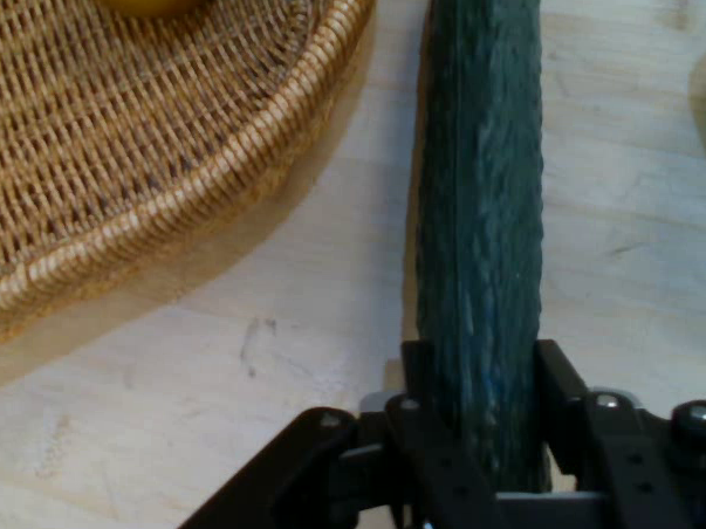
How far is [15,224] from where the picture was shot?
0.282 meters

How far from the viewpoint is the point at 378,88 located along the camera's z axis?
0.280m

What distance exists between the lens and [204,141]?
278 millimetres

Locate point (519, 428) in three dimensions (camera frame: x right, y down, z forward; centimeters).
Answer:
(3.7, 3.7, 16.1)

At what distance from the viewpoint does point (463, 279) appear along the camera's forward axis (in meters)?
0.169

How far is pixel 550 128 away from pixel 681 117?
0.045m

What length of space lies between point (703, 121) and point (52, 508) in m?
0.270

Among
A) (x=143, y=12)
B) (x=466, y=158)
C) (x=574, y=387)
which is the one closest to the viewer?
(x=574, y=387)

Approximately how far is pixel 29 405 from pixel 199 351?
6.8 centimetres

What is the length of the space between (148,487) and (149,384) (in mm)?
36

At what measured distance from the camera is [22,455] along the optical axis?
26.4 centimetres

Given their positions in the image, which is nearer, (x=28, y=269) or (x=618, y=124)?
(x=28, y=269)

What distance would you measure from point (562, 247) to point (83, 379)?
0.183 metres

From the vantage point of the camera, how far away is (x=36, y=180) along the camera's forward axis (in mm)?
282

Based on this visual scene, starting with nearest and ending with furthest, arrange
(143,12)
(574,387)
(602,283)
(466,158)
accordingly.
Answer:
(574,387), (466,158), (602,283), (143,12)

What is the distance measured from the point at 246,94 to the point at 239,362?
0.105m

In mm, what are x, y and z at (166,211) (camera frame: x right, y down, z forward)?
(-51, -15, 193)

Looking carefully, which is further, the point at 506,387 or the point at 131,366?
the point at 131,366

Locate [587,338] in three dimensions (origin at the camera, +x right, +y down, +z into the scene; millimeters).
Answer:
(79, 25, 241)

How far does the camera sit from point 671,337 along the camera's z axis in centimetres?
23.6

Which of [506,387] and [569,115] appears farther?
[569,115]

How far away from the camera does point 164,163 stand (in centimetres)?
27.6

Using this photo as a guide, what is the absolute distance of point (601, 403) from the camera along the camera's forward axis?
136mm
